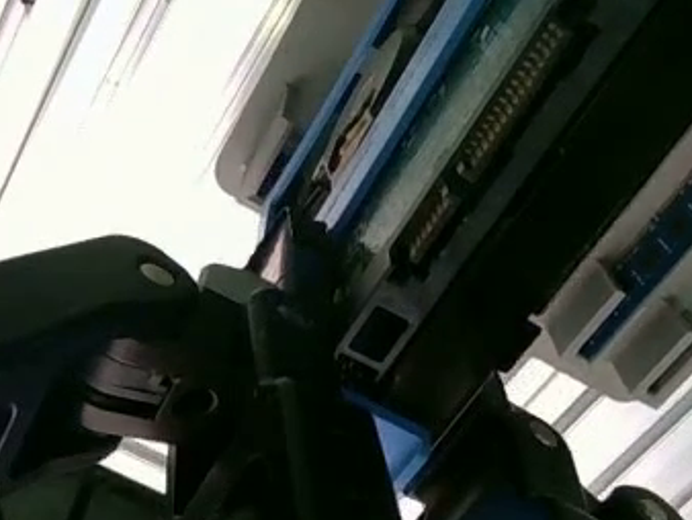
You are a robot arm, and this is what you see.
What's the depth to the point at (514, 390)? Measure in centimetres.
36.1cm
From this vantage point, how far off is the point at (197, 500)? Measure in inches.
3.9in
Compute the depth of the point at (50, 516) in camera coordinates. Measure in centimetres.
135.9cm
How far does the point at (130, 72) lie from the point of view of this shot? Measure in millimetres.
302mm
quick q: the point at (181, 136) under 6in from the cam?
no
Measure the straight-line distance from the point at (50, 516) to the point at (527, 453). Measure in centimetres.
142.1cm
